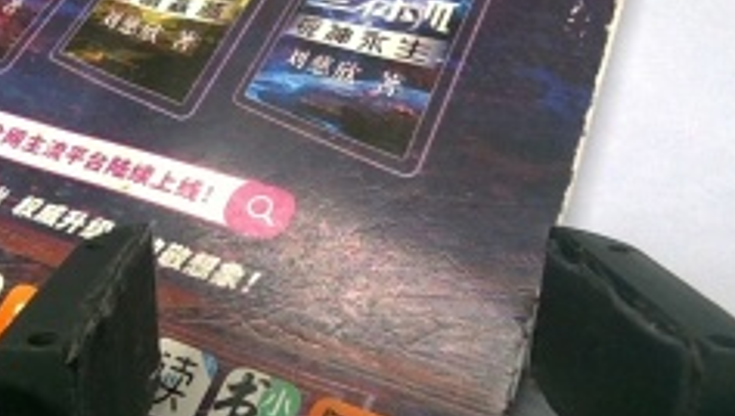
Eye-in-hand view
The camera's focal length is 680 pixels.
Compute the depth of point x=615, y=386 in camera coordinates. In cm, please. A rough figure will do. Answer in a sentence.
The camera is separated from point x=615, y=386 by 8 cm.
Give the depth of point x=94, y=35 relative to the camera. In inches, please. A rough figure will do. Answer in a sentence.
Point x=94, y=35 appears at a camera distance of 6 in.
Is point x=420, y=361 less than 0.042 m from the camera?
nope
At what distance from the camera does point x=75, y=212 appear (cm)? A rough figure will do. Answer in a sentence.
Seen from the camera, point x=75, y=212 lies at a depth of 12 cm.
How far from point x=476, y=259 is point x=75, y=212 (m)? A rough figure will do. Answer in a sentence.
Going straight from point x=75, y=212 to point x=476, y=259 covers 0.07 m.
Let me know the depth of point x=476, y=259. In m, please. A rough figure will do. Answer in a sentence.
Point x=476, y=259 appears at a camera distance of 0.11 m.
